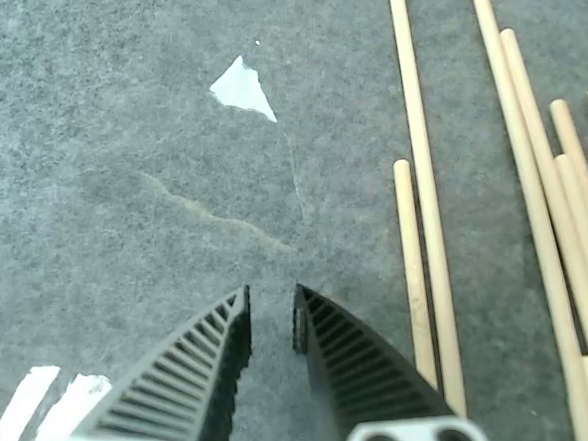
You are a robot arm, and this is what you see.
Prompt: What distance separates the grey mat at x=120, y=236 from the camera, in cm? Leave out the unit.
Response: 16.3

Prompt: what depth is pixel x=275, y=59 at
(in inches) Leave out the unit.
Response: 7.2

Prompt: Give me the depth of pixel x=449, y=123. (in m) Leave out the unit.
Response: 0.173

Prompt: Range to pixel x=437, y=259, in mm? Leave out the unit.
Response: 154

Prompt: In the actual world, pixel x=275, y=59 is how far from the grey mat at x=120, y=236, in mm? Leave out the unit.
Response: 93

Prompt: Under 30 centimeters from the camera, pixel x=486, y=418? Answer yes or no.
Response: Yes.

